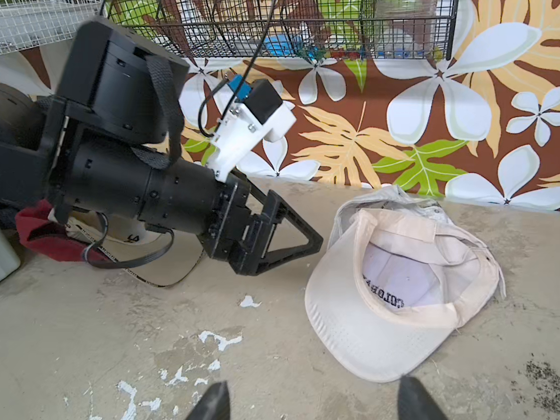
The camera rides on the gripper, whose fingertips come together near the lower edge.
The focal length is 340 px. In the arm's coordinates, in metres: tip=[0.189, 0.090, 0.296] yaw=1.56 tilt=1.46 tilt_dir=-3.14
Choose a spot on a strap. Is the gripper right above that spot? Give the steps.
Strap: at (158, 64)
Where the gripper would land: below the image
Gap right in the image ≈ -0.098 m
Gap up in the image ≈ 0.178 m
Image right, in the arm's axes = (cos(yaw), sin(yaw)) = (cos(1.56), sin(1.56)) = (0.011, 1.000)
Image up, in the arm's axes = (-sin(yaw), cos(yaw)) = (-1.000, 0.011)
Move = gap right * image right + gap up * image up = -0.098 * (0.011, 1.000) + 0.178 * (-1.000, 0.011) = (-0.179, -0.096) m
Goal = tip + move = (0.189, 0.090) + (-0.179, -0.096) = (0.010, -0.006) m
Length of the move = sqrt((-0.179)^2 + (-0.096)^2) = 0.203 m
Lined up (within 0.02 m)? 0.203 >= 0.02, so no
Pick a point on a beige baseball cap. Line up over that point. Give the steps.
Beige baseball cap: at (409, 276)
Where the gripper would land: below the image
Gap right in the image ≈ 0.118 m
Gap up in the image ≈ 0.317 m
Image right, in the arm's axes = (cos(yaw), sin(yaw)) = (cos(1.56), sin(1.56)) = (0.011, 1.000)
Image up, in the arm's axes = (-sin(yaw), cos(yaw)) = (-1.000, 0.011)
Move = gap right * image right + gap up * image up = 0.118 * (0.011, 1.000) + 0.317 * (-1.000, 0.011) = (-0.316, 0.121) m
Goal = tip + move = (0.189, 0.090) + (-0.316, 0.121) = (-0.127, 0.211) m
Length of the move = sqrt((-0.316)^2 + 0.121^2) = 0.338 m
Already lined up (within 0.02 m)? 0.338 >= 0.02, so no
